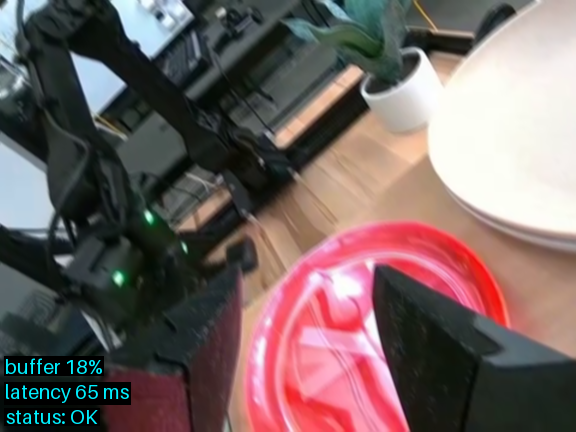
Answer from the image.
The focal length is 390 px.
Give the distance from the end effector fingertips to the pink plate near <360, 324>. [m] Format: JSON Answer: {"answer_m": 0.146}
